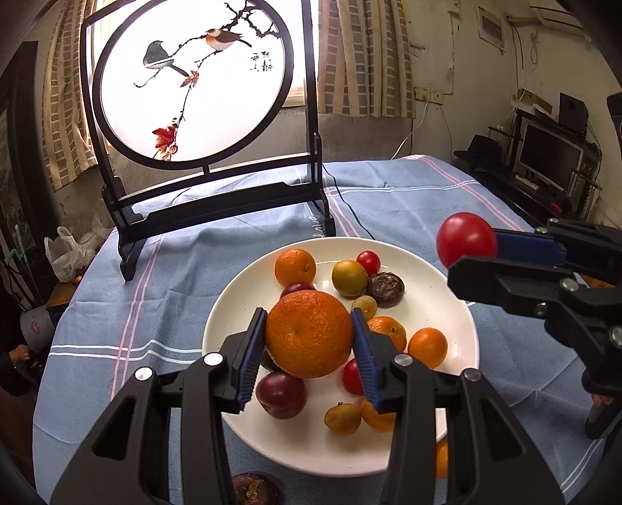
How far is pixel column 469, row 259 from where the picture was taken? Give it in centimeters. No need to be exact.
Approximately 7 centimeters.
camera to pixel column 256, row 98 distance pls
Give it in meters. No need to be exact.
Somewhere near 0.28 meters.
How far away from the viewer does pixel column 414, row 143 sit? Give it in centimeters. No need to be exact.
The camera is 101 centimeters from pixel column 414, row 143.
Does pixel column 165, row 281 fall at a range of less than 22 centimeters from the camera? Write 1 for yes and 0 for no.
0
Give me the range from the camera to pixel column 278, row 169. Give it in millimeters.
Estimated at 555 millimeters.
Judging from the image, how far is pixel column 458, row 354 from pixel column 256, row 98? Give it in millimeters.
About 397 millimeters.
